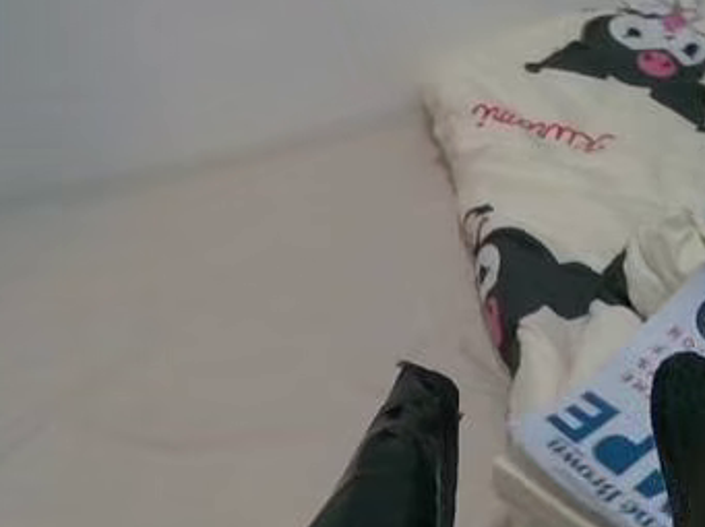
Identify the one closer to the camera: the surface at (x=135, y=251) or the surface at (x=586, y=488). -> The surface at (x=586, y=488).
From this vantage point, how far off is the surface at (x=677, y=362)? (Unit: cm) -> About 9.7 cm.
What's the distance to the surface at (x=553, y=203) from the camera position? (Unit: cm) -> About 77.6 cm.
Where along the depth axis is the surface at (x=505, y=112), counting from the camera? (Unit: cm) -> About 90.3 cm.
Distance, the surface at (x=505, y=112) to the surface at (x=497, y=168)? (Unit: cm) -> About 9.2 cm.
For this image, determine the depth of the surface at (x=197, y=358). (Unit: cm) -> About 80.9 cm.
